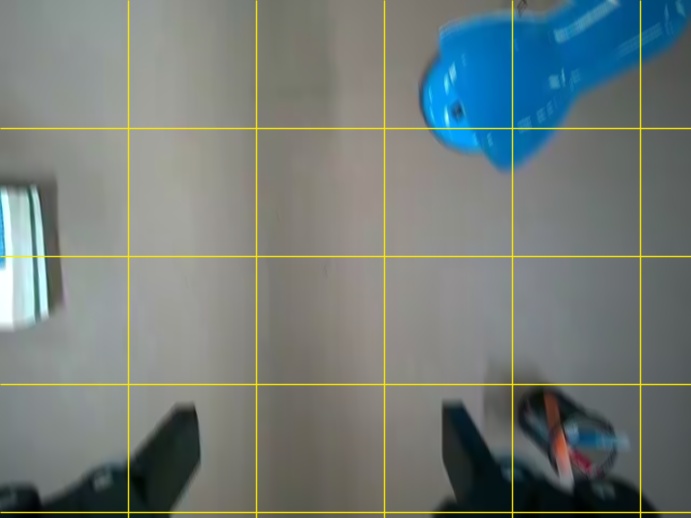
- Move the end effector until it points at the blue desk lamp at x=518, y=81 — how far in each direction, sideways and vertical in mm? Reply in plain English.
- Move 115 mm to the right and 153 mm up.
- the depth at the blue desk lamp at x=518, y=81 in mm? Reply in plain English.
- Around 257 mm.
